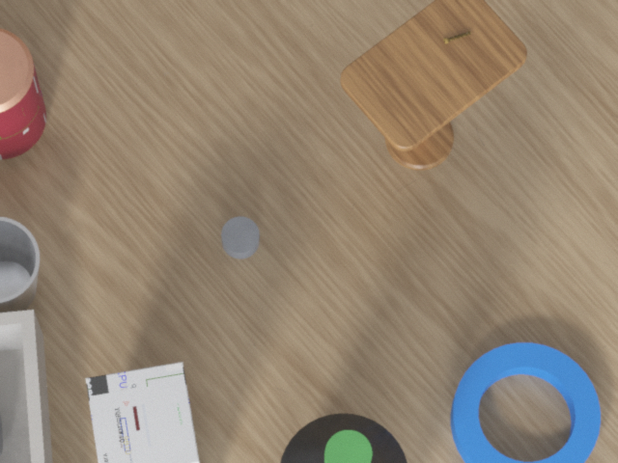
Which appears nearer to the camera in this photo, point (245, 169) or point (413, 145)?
point (413, 145)

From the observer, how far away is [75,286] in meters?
1.681

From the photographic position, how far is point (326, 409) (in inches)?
65.14

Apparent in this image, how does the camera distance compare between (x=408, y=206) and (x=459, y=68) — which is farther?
(x=408, y=206)

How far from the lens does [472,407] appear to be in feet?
5.357

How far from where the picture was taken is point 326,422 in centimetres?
139.8

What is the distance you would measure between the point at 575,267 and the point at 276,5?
1.098 feet

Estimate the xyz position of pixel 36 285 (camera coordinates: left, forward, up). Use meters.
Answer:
(0.215, 1.651, -0.043)

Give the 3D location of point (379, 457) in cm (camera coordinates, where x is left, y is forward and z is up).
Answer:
(-4.6, 136.6, -14.8)

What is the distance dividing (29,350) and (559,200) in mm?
451

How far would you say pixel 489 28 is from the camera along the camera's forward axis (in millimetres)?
1585

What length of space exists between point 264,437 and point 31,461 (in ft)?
0.631

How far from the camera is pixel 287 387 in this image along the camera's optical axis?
1.659 m

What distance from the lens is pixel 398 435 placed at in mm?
1649

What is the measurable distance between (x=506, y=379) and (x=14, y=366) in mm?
391

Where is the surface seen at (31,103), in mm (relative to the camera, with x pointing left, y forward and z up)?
(218, 1644, 101)

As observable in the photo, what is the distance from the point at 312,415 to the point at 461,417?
0.118 metres

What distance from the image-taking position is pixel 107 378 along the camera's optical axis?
1.463 meters

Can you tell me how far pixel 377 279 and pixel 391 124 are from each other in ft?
0.575

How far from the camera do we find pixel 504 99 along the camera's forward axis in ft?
5.705
